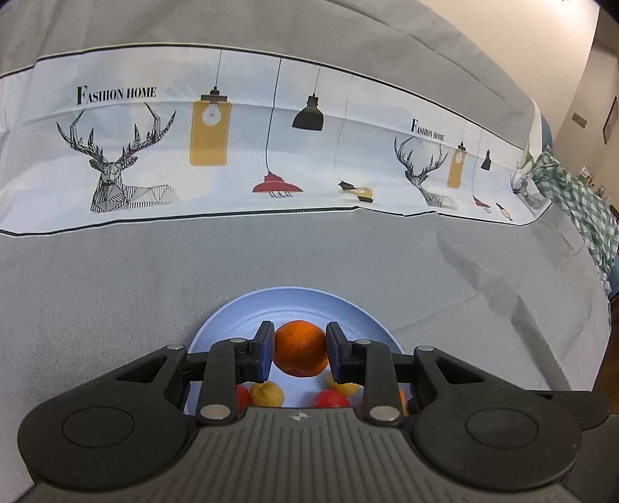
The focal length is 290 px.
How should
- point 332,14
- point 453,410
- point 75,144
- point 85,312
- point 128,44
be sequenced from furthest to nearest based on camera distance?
point 332,14, point 75,144, point 128,44, point 85,312, point 453,410

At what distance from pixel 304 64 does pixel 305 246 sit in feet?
1.014

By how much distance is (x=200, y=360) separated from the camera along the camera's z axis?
0.308 feet

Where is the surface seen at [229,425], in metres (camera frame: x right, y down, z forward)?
(-0.017, 0.038, 0.056)

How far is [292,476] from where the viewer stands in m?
0.042

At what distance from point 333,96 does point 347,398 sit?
1.534ft

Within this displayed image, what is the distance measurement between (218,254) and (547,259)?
34.55 inches

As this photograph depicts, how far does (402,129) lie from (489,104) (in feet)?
1.270

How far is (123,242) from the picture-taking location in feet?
0.914

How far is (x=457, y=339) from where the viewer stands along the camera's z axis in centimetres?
32.2

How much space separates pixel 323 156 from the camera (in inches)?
20.09

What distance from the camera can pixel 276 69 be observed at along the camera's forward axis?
15.26 inches

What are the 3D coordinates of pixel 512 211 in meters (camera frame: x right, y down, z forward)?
(0.723, -0.167, 0.786)

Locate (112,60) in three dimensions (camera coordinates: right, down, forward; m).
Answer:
(-0.268, -0.281, 0.265)

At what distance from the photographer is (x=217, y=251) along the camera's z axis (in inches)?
12.37

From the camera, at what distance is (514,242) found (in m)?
0.615

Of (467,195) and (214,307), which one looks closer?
(214,307)

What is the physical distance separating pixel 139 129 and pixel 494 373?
24.05 inches

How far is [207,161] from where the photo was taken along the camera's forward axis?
16.58 inches

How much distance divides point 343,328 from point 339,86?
410mm

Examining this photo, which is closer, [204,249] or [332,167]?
[204,249]

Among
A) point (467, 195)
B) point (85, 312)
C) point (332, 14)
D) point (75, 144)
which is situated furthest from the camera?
point (467, 195)

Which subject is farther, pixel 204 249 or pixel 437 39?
pixel 437 39
